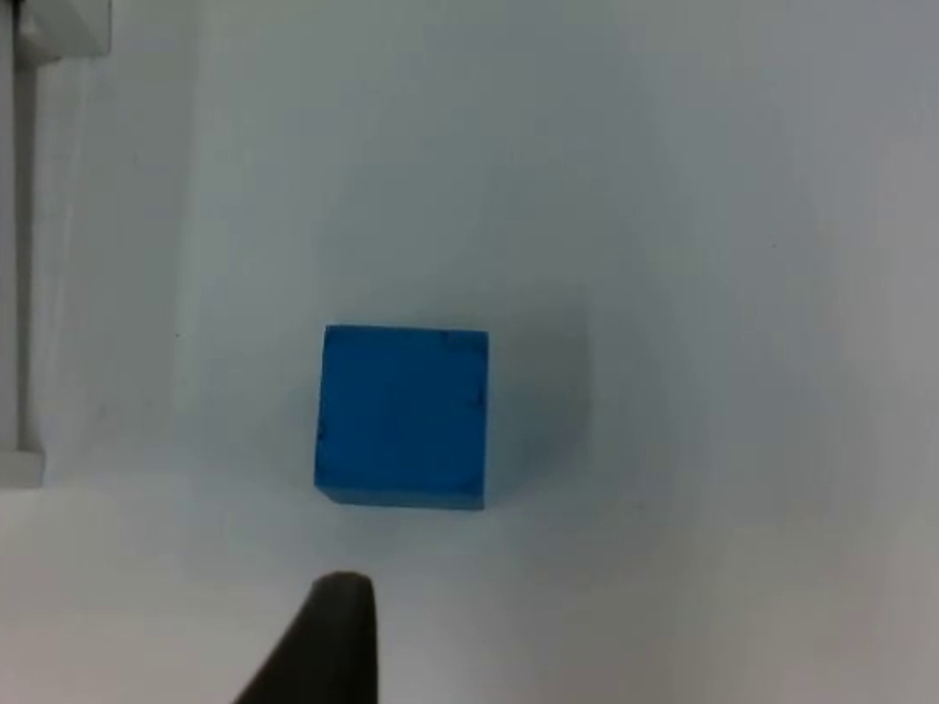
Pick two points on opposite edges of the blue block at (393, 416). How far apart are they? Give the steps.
Real size ~ 5.0 cm
Edges: (317, 413), (486, 420)
Apparent size = sqrt((486 - 317)**2 + (420 - 413)**2) = 169 px
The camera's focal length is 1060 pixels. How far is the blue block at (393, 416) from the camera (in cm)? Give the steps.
Depth = focal length * real size / apparent size = 1060 * 5.0 / 169 = 31.4 cm
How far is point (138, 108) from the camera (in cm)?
40.2
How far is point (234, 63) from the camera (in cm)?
40.5
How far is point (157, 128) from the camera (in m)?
0.400
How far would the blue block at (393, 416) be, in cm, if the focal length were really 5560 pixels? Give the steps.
Depth = focal length * real size / apparent size = 5560 * 5.0 / 169 = 164.5 cm
